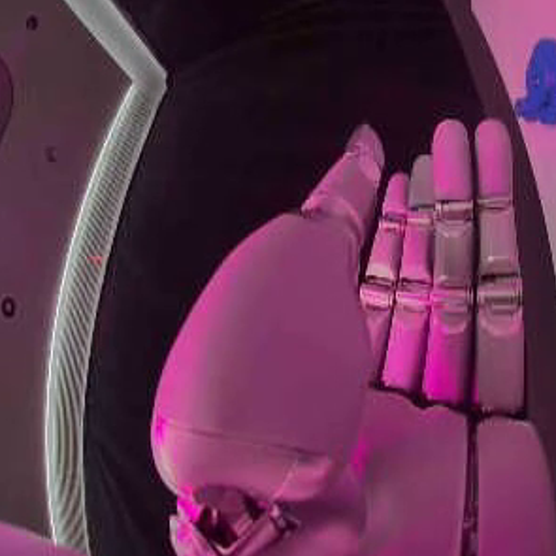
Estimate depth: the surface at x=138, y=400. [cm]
91.7 centimetres, roughly.
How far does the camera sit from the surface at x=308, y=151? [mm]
Roughly 726 millimetres from the viewpoint.
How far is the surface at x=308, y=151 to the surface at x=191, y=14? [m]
~0.994 metres
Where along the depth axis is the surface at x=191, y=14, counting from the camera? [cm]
101.0 centimetres.
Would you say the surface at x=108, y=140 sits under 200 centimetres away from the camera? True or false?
true
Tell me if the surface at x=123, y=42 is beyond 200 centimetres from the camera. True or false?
false
